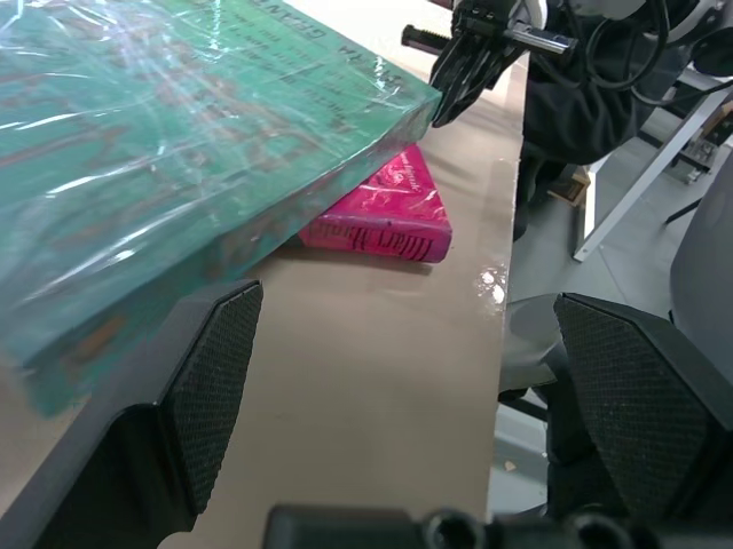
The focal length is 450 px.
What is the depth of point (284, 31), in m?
0.255
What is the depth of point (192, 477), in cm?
6.6
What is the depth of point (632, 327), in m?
0.076
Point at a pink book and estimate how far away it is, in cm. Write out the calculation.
Location: (384, 217)
Opposite edges: (355, 189), (411, 260)
Size in the image = √((411 - 355)² + (260 - 189)²) = 90 px
Actual size ≈ 4.3 cm
Depth = focal length · actual size / size in the image = 450 · 4.3 / 90 = 21.5 cm
